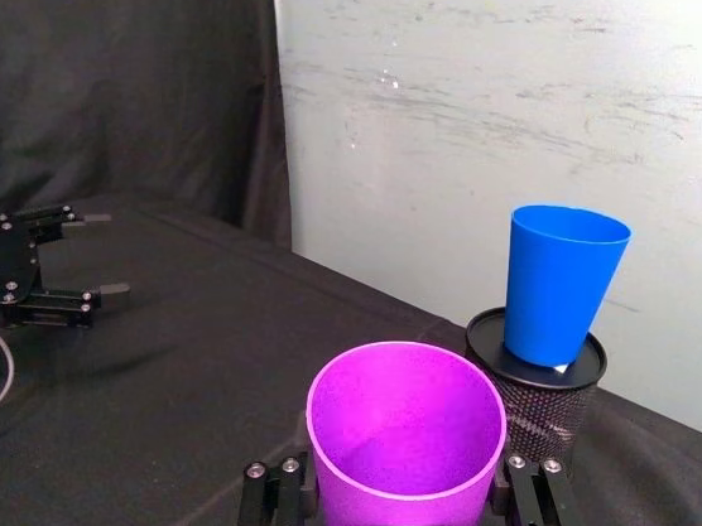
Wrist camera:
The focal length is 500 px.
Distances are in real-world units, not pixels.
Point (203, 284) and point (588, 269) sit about forty-two centimetres from each other.
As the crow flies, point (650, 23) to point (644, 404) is forty-eight centimetres.
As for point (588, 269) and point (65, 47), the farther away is point (65, 47).
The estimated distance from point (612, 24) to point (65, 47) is seventy-two centimetres.
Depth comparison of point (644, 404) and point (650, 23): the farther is point (644, 404).
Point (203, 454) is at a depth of thirty-four centimetres.
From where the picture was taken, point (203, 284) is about fifty-five centimetres away.
